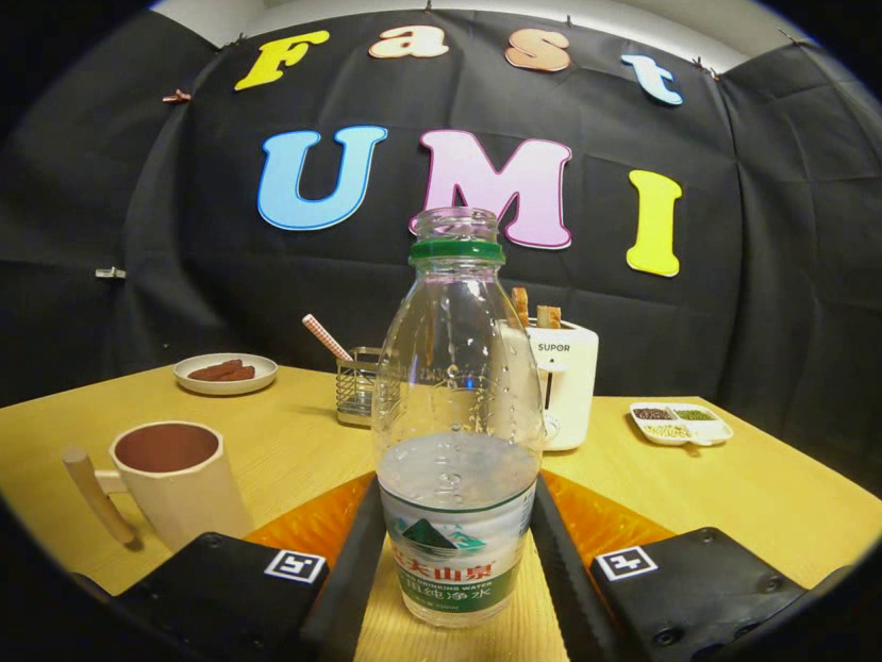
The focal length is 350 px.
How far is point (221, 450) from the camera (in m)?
0.146
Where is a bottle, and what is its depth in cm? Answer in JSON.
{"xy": [458, 423], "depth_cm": 10.1}
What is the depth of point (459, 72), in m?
0.646
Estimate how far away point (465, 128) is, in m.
0.663
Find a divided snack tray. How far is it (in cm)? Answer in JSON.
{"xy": [676, 423], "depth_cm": 42.4}
